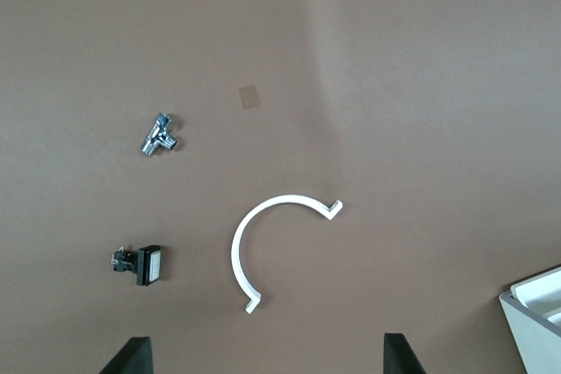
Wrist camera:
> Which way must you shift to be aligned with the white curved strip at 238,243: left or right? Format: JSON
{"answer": "left"}
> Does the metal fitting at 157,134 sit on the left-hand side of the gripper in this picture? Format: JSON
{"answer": true}
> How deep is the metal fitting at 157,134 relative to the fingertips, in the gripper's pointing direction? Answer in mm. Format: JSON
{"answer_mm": 376}
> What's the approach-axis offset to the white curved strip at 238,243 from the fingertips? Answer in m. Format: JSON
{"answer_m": 0.377}
